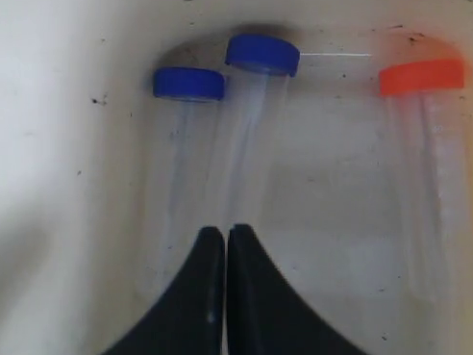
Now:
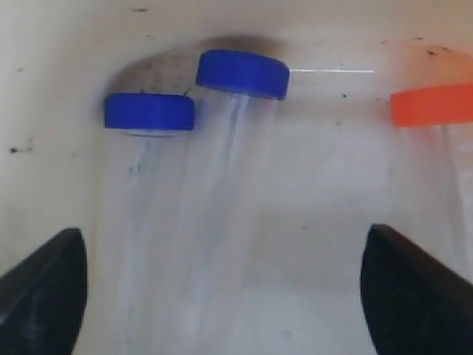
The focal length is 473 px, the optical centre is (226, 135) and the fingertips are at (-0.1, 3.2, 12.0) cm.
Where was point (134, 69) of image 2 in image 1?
[176, 51]
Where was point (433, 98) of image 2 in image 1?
[410, 71]
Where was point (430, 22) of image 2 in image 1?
[405, 11]
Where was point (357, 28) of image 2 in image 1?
[350, 17]
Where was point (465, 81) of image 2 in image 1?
[436, 58]
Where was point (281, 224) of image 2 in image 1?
[292, 177]
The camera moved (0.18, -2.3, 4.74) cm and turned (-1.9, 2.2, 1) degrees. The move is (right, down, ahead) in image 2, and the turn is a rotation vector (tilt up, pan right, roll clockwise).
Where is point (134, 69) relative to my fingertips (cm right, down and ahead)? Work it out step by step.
In image 1: (176, 51)
Lens distortion: small
Without the rotation = (176, 51) rotated by (1.9, -2.2, -1) degrees = (156, 35)
Parallax in y = 35 - 69 = -34 px
Pixels from centre = 35 - 135 = -100 px
Depth = (focal length * move down - pixels from centre * move ahead) / parallax = (473 * (-2.3) - (-100) * 4.74) / (-34) = (-1087.9 - (-474)) / (-34) = -613.9 / (-34) = 18.1 cm
Right of the camera = (x - centre x) * depth / focal length = (134 - 226) * 18.1 / 473 = -3.5 cm
Down from the camera = (y - centre y) * depth / focal length = (69 - 135) * 18.1 / 473 = -2.5 cm
Offset = (right, down, depth) - fingertips = (-3.5, -2.5, 18.1) - (-0.1, 3.2, 12.0) = (-3.4, -5.7, 6.1) cm
Between the fingers? no
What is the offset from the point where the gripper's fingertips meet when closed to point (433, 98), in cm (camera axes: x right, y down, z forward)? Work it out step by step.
In image 1: (410, 71)
Lens distortion: small
Without the rotation = (410, 71) rotated by (1.9, -2.2, -1) degrees = (389, 53)
Parallax in y = 53 - 98 = -45 px
Pixels from centre = 53 - 135 = -82 px
Depth = (focal length * move down - pixels from centre * move ahead) / parallax = (473 * (-2.3) - (-82) * 4.74) / (-45) = (-1087.9 - (-388.68)) / (-45) = -699.22 / (-45) = 15.5 cm
Right of the camera = (x - centre x) * depth / focal length = (433 - 226) * 15.5 / 473 = 6.8 cm
Down from the camera = (y - centre y) * depth / focal length = (98 - 135) * 15.5 / 473 = -1.2 cm
Offset = (right, down, depth) - fingertips = (6.8, -1.2, 15.5) - (-0.1, 3.2, 12.0) = (6.9, -4.4, 3.5) cm
Between the fingers? no
